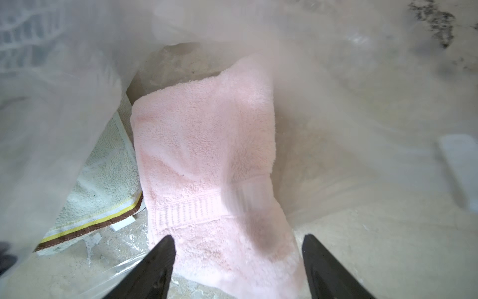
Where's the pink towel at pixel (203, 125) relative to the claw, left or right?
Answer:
left
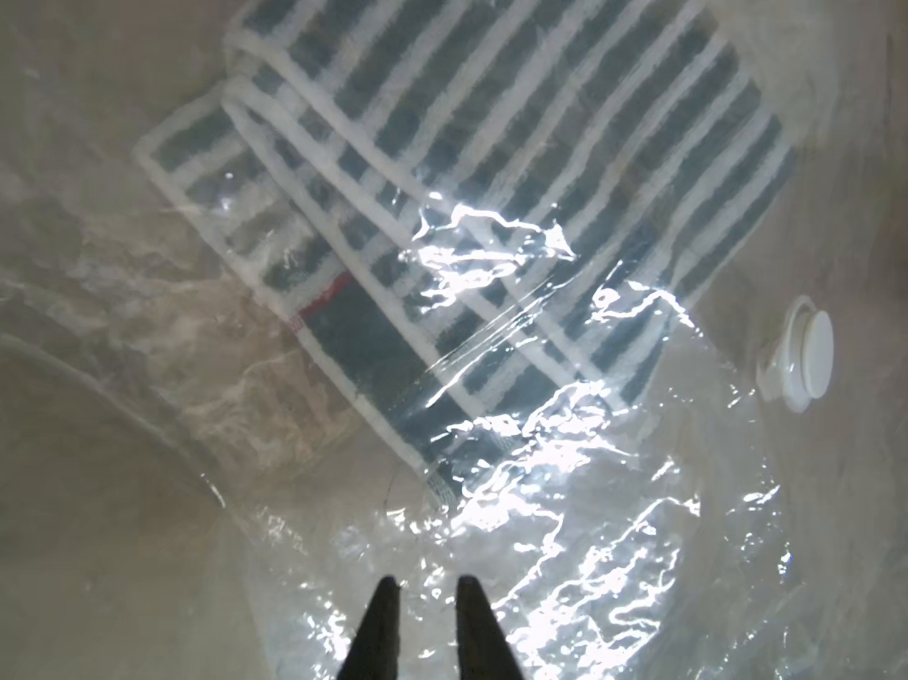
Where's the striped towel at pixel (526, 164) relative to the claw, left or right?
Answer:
right
